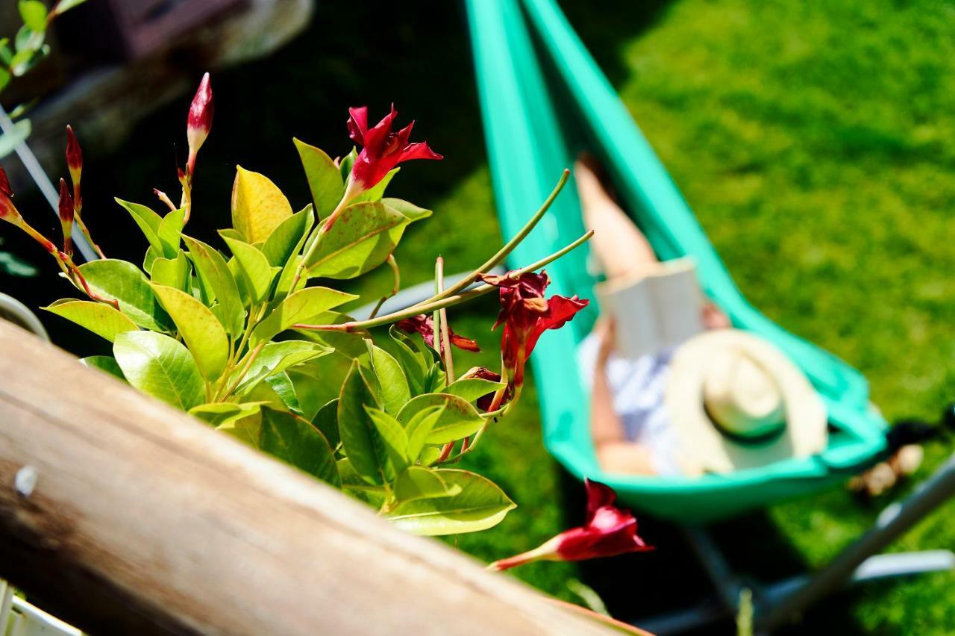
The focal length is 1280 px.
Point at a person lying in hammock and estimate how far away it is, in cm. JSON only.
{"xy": [680, 365], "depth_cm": 295.2}
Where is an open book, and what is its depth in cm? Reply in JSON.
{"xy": [654, 307], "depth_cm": 303.7}
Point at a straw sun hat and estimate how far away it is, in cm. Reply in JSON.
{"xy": [741, 404], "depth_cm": 274.7}
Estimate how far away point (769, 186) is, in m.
3.822
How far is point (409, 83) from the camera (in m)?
3.902
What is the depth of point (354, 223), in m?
1.437
